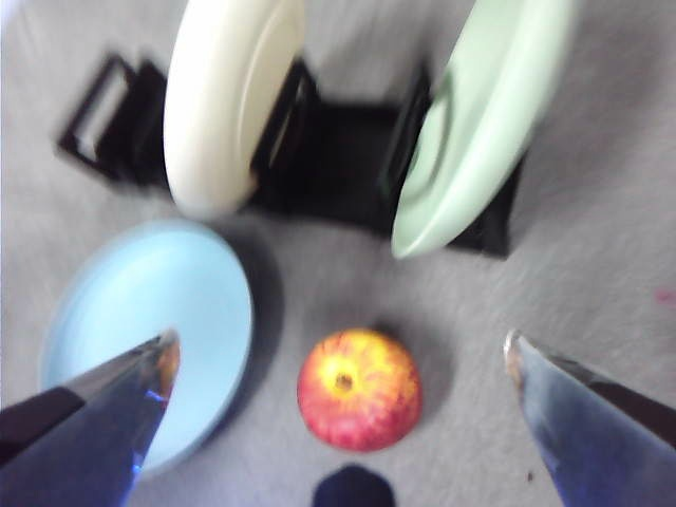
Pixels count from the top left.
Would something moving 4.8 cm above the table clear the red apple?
No

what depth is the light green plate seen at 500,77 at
~18.5 cm

